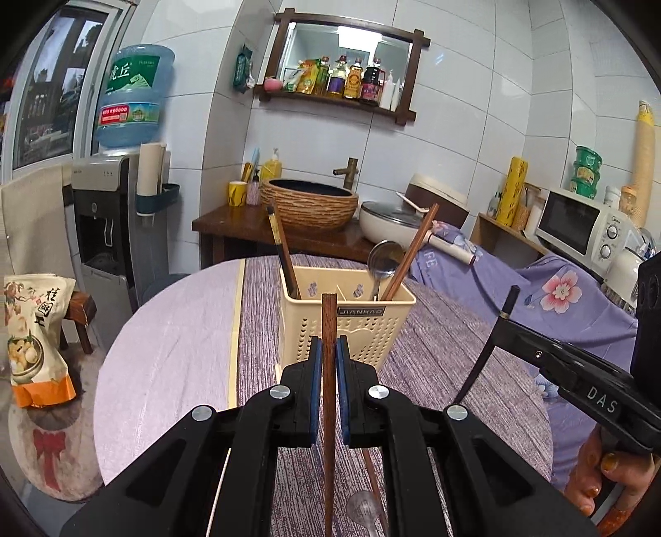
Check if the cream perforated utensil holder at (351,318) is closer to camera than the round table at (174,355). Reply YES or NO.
YES

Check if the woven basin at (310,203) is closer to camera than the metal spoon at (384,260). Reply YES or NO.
NO

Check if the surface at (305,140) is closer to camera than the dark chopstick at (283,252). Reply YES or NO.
NO

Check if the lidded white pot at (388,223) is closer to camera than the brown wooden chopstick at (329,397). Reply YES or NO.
NO

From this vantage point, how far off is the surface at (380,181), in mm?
From the lens, the surface at (380,181) is about 1166mm away.

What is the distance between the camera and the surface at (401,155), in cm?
The distance from the camera to the surface at (401,155) is 110.1cm.

